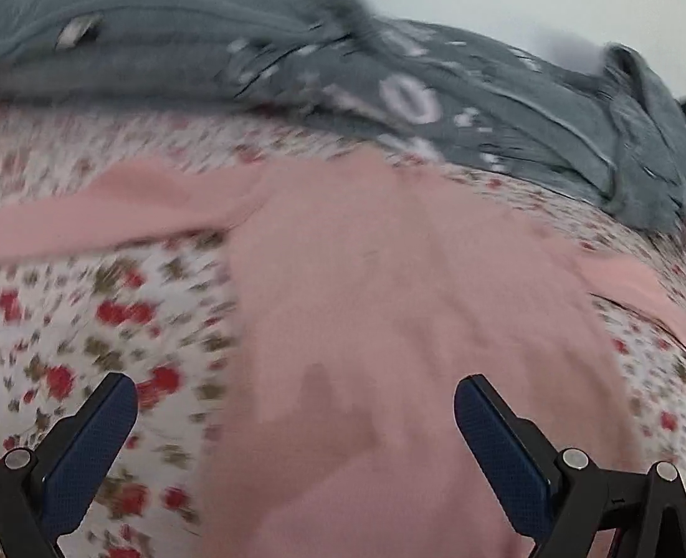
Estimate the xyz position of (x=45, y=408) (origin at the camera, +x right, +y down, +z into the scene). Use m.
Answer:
(-0.164, 0.076, 0.158)

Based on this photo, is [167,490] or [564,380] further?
[564,380]

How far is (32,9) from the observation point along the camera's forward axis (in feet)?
1.00

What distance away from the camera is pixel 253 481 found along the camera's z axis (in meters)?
0.17

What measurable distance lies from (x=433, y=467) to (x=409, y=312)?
0.12 metres

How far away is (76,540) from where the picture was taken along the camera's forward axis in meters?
0.13

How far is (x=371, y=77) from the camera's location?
48.9 cm

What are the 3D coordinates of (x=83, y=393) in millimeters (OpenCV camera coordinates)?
(-144, 67, 174)

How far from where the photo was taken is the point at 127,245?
10.59 inches

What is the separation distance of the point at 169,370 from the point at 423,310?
18.1 cm

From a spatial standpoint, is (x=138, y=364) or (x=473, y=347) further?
(x=473, y=347)

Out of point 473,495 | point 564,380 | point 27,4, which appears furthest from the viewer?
point 27,4

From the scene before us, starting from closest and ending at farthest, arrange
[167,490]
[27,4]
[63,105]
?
[167,490] < [27,4] < [63,105]

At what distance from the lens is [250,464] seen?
0.18m

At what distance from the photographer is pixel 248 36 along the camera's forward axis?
1.476ft

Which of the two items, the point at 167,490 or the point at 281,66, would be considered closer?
the point at 167,490

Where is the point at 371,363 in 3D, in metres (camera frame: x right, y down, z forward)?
(0.018, 0.052, 0.236)

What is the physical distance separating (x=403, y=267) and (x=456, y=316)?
0.06m

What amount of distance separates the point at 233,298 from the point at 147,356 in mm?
74

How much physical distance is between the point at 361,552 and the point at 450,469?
0.07 m

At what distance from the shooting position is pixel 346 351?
0.785 feet

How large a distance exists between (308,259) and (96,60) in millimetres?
436

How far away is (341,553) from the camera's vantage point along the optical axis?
6.17 inches
